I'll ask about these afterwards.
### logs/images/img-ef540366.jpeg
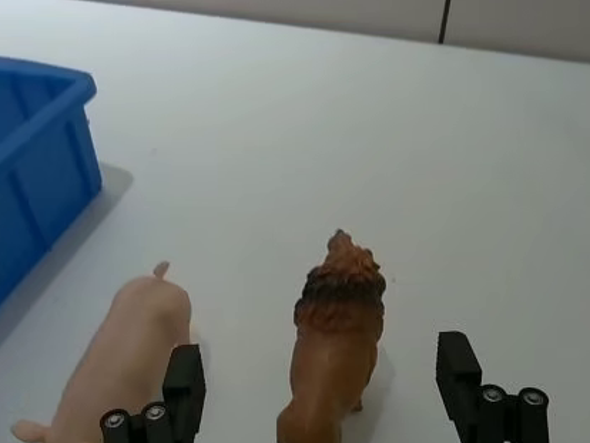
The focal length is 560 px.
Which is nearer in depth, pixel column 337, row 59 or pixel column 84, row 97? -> Looks like pixel column 84, row 97.
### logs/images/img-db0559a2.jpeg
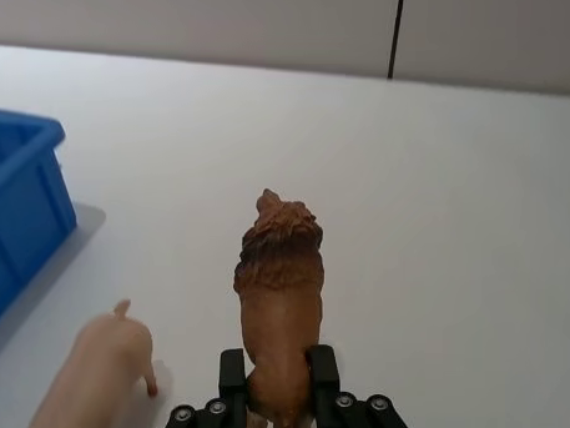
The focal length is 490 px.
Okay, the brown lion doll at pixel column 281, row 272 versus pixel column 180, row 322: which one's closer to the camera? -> It's the brown lion doll at pixel column 281, row 272.
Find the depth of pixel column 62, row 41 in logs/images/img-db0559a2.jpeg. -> It's 547 millimetres away.
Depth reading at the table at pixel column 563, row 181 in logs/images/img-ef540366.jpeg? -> Its depth is about 352 millimetres.
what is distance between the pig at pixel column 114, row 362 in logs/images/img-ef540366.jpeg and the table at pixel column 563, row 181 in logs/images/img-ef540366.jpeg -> I'd say 292 millimetres.
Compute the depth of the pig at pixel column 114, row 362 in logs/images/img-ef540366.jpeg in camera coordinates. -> Maybe 190 millimetres.
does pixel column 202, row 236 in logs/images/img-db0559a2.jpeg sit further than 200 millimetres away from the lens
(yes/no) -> yes
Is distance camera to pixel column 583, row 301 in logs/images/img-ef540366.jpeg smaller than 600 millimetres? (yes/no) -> yes
